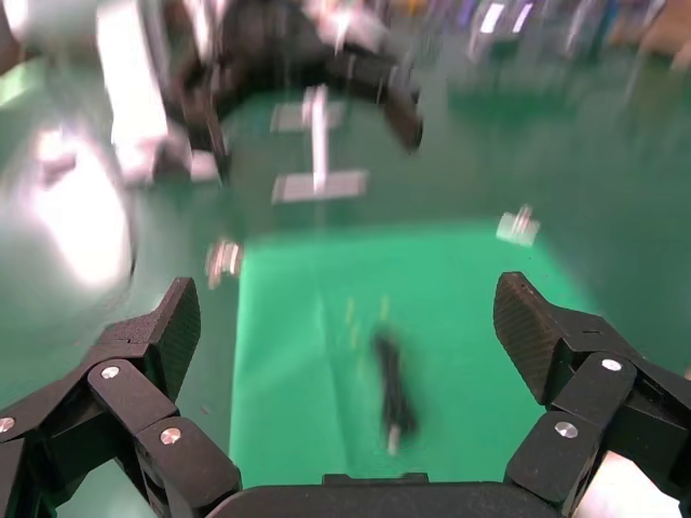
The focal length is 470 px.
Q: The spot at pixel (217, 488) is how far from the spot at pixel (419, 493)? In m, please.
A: 0.031m
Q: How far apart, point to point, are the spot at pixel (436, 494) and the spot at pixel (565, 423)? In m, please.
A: 0.029m
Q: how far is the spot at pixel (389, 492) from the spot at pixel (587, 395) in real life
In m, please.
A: 0.047m
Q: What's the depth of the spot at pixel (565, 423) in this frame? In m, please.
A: 0.084m
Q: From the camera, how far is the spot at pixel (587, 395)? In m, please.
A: 0.093m
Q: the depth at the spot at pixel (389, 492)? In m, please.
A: 0.070m
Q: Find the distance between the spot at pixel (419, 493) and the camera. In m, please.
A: 0.070m
